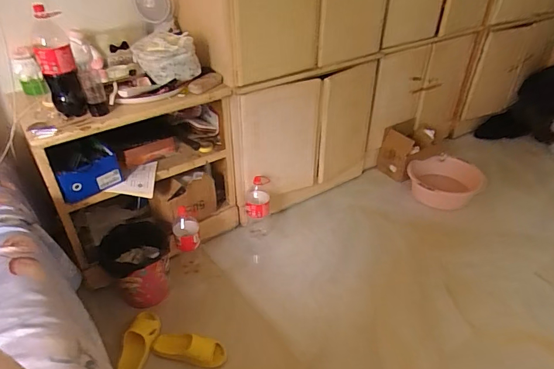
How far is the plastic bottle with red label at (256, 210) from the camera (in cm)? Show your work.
Edges: (258, 175), (256, 237)
Real size ≈ 27.9 cm
Size in the image = √((258 - 256)² + (237 - 175)²) = 62 px
Focal length ≈ 390 px
Depth = focal length × real size / size in the image = 390 × 27.9 / 62 = 175.5 cm
